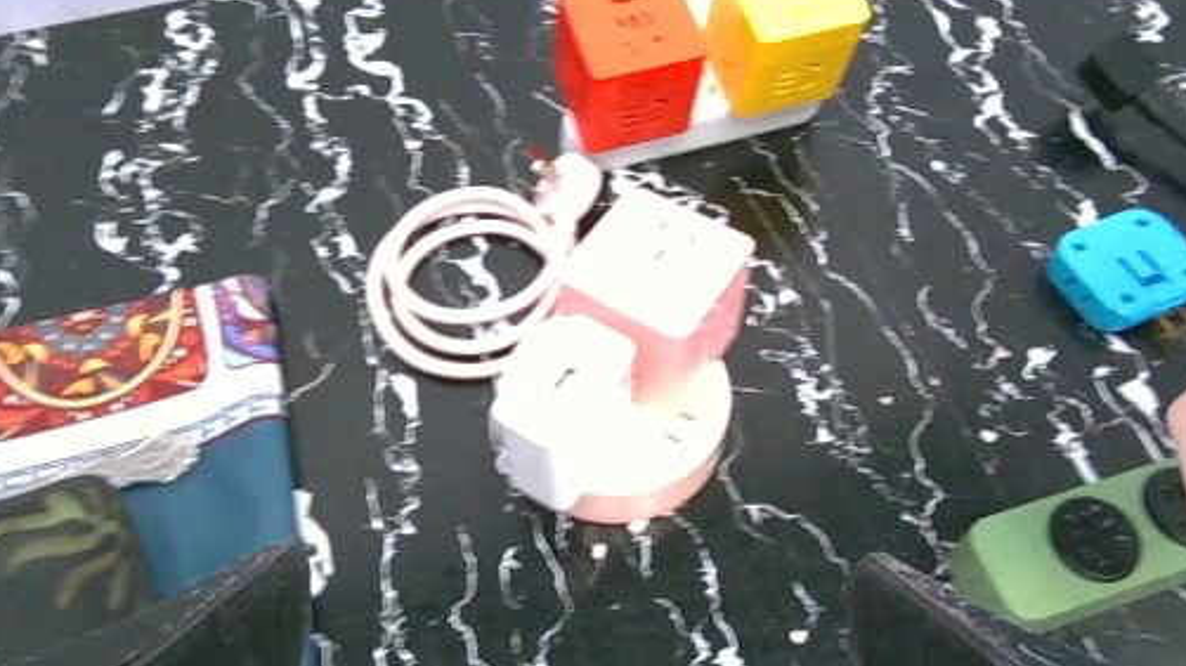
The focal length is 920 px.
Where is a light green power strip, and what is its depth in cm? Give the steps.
Position in the image: (1083, 551)
Endpoints: (1070, 491), (1110, 607)
Apparent size = √((1110 − 1070)² + (607 − 491)²) = 123 px
True size ≈ 4.8 cm
Depth = focal length × true size ÷ apparent size = 920 × 4.8 ÷ 123 = 35.9 cm
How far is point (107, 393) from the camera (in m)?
0.431
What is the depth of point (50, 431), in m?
0.424
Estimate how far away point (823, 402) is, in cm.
43.3
